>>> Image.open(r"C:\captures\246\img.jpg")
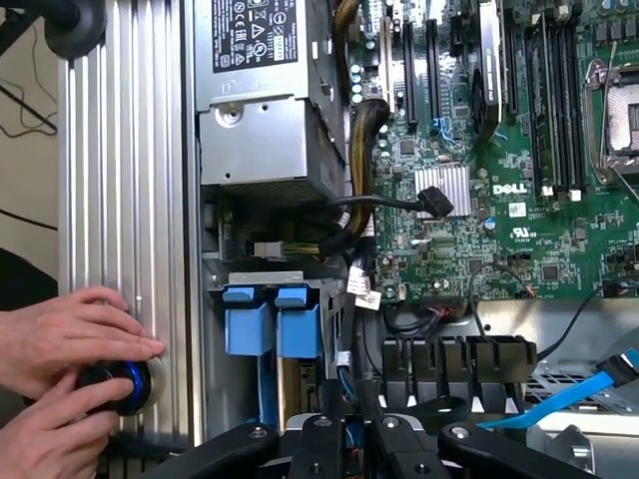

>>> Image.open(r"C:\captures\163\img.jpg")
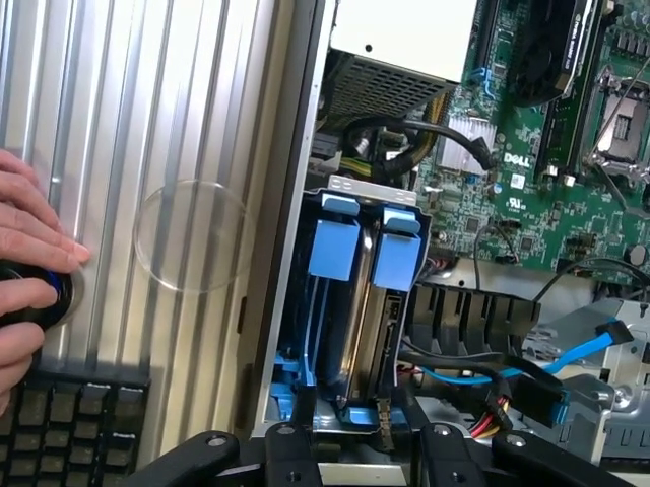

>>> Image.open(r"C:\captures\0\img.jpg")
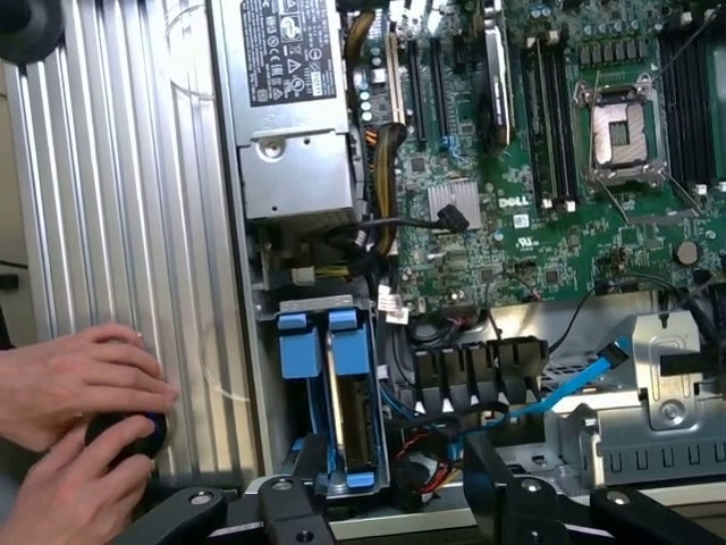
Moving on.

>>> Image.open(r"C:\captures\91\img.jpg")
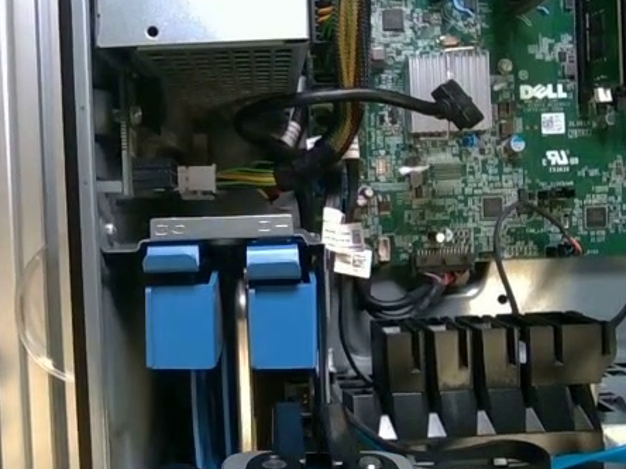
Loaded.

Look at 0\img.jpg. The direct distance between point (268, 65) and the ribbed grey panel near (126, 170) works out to 25.1 cm.
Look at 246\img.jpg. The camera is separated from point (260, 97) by 21.8 cm.
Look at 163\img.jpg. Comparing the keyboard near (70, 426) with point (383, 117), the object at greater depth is the keyboard near (70, 426).
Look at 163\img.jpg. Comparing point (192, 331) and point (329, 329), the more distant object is point (192, 331).
